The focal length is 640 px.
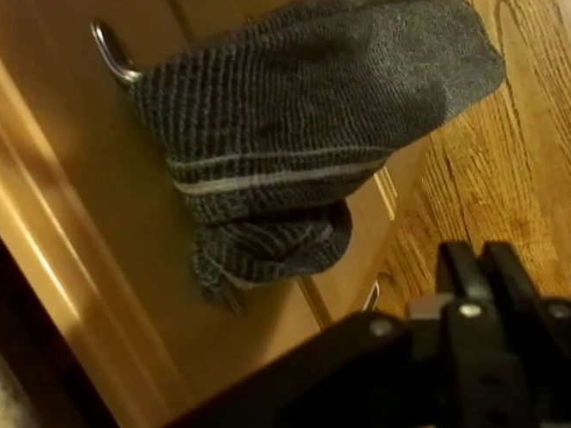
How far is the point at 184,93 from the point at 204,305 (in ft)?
0.265

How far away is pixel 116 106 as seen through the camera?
0.795ft

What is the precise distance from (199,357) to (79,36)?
0.123m

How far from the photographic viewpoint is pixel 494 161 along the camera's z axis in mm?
1024

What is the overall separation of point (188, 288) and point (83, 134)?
0.220 feet

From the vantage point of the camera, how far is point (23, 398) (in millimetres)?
191

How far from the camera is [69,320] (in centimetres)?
20.3

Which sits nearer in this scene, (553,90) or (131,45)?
(131,45)

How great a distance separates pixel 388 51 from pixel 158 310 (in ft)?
0.670

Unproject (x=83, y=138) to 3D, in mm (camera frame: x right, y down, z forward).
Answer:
(-66, -25, 222)

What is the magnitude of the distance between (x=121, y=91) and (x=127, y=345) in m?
0.096

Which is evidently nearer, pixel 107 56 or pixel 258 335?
pixel 107 56

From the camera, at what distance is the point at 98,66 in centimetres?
24.1

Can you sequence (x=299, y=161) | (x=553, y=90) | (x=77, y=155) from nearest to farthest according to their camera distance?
(x=77, y=155)
(x=299, y=161)
(x=553, y=90)

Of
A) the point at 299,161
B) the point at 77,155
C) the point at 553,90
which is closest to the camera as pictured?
the point at 77,155

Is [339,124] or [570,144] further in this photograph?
[570,144]

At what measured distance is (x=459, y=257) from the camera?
15.3cm

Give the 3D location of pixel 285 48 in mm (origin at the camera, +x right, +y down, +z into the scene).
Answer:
(0, -69, 271)

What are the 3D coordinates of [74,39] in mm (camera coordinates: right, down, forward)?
(-72, -60, 234)

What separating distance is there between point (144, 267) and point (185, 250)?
0.027m

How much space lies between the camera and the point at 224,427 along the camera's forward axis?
9.4cm

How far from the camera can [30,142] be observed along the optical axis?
0.663ft

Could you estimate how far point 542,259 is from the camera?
3.434 feet
